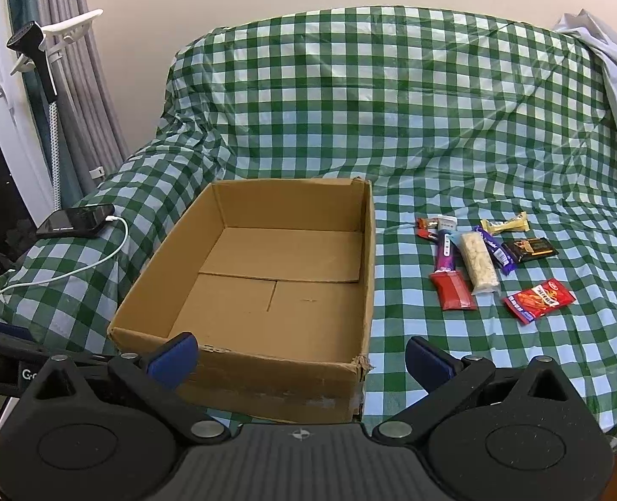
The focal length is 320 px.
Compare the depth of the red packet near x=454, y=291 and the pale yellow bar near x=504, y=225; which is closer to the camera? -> the red packet
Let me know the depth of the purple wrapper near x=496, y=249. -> 0.478 meters
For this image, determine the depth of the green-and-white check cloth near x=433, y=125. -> 0.637 meters
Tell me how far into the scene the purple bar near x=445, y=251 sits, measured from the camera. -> 0.500 meters
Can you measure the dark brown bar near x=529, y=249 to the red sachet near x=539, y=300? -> 0.109 meters
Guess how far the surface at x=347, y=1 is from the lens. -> 0.656 meters
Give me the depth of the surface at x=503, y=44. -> 0.540 meters
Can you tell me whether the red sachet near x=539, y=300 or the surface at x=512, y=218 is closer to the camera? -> the red sachet near x=539, y=300
